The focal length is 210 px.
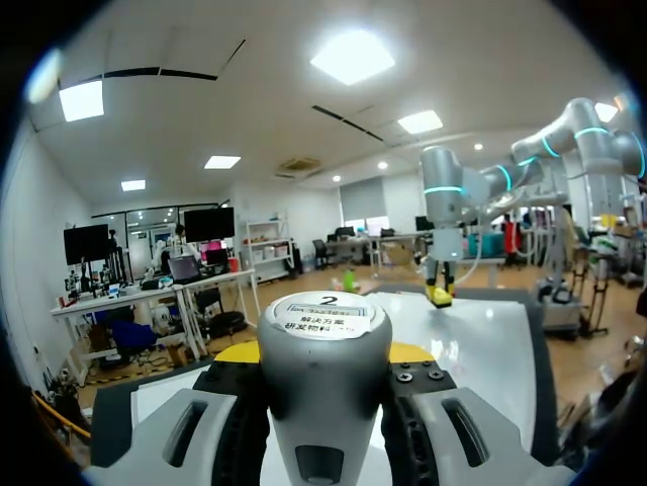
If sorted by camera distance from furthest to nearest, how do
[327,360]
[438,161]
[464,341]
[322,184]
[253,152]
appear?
[322,184]
[253,152]
[438,161]
[464,341]
[327,360]

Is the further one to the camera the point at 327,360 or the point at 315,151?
the point at 315,151

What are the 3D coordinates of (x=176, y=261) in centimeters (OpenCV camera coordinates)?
(-156.9, 11.2, 179.9)

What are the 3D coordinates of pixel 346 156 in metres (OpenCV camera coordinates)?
(0.361, -1.975, 4.176)

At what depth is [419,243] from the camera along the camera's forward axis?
484.9 cm

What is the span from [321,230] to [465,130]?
181.30 inches

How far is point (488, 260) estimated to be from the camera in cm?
122.3

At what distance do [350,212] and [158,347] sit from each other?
5.704 meters

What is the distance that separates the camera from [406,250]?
352.7 cm

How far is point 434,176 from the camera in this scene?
1.474 ft

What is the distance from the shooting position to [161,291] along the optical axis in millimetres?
1395

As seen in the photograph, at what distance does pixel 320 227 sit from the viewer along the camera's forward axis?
6.212 meters

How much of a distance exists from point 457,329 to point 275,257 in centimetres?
493.1

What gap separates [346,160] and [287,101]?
250.4cm

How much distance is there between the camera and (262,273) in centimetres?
489.3

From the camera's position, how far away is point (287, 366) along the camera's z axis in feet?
0.207

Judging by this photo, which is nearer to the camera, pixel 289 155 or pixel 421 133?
pixel 421 133

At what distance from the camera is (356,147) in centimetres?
373.5

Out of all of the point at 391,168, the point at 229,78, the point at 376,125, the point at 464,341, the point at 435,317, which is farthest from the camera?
the point at 391,168

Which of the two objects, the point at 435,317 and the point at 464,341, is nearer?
the point at 464,341

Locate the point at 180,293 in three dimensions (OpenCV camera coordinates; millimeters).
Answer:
(-1318, 375, 1546)

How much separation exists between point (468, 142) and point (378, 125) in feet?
6.373

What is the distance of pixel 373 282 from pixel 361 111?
114.93 inches
